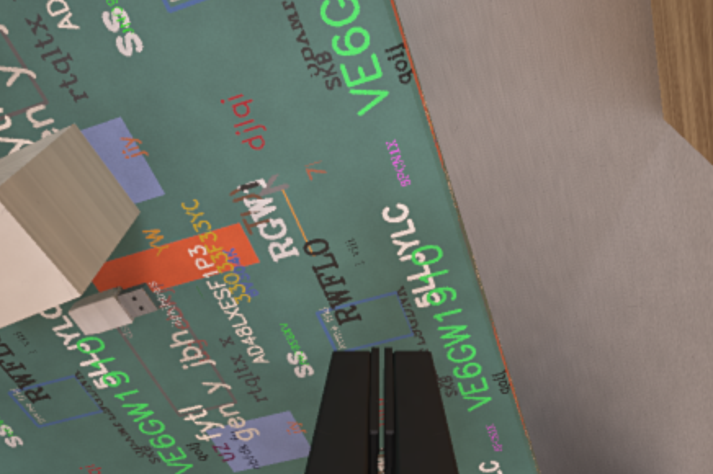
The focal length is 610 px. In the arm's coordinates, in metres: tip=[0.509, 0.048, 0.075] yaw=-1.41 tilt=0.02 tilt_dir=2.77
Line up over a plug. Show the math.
Plug: at (113, 308)
Going straight down, the gripper lands at: (385, 114)
Error right in the image ≈ -0.109 m
Error up in the image ≈ -0.081 m
Image right, in the arm's axes = (cos(yaw), sin(yaw)) = (cos(-1.41), sin(-1.41)) = (0.160, -0.987)
Image up, in the arm's axes = (-sin(yaw), cos(yaw)) = (0.987, 0.160)
Move = error right × image right + error up × image up = -0.109 × (0.160, -0.987) + (-0.081) × (0.987, 0.160) = (-0.097, 0.095) m
Goal = tip + move = (0.509, 0.048) + (-0.097, 0.095) = (0.412, 0.143) m
Distance to move = √((-0.097)² + 0.095²) = 0.136 m
Lined up already (within 0.02 m)? 0.136 ≥ 0.02, so no
